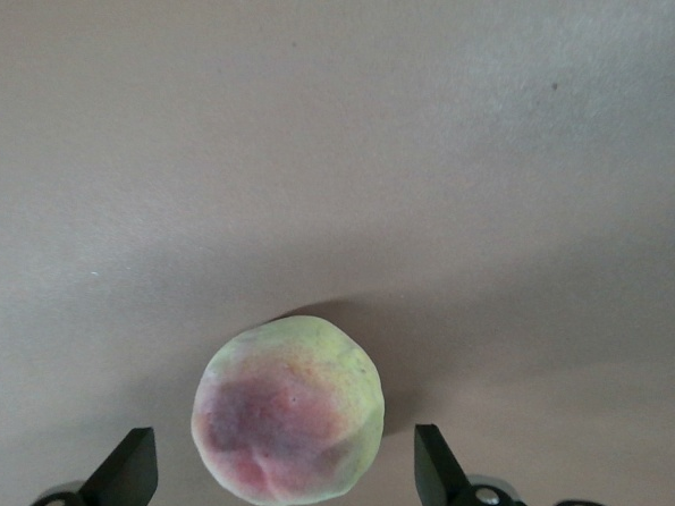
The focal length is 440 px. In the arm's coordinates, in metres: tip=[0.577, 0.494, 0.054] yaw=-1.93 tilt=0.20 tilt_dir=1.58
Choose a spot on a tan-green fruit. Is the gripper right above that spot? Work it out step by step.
Tan-green fruit: pixel (290, 407)
Going straight down, the gripper lands at: (285, 433)
Gap right in the image ≈ 0.004 m
Gap up in the image ≈ 0.017 m
Image right, in the arm's axes = (cos(yaw), sin(yaw)) = (cos(-1.93), sin(-1.93)) = (-0.352, -0.936)
Image up, in the arm's axes = (-sin(yaw), cos(yaw)) = (0.936, -0.352)
Move = gap right * image right + gap up * image up = 0.004 * (-0.352, -0.936) + 0.017 * (0.936, -0.352) = (0.015, -0.010) m
Goal = tip + move = (0.577, 0.494) + (0.015, -0.010) = (0.592, 0.484) m
Length of the move = sqrt(0.015^2 + (-0.010)^2) = 0.018 m
Lined up (within 0.02 m)? 0.018 < 0.02, so yes
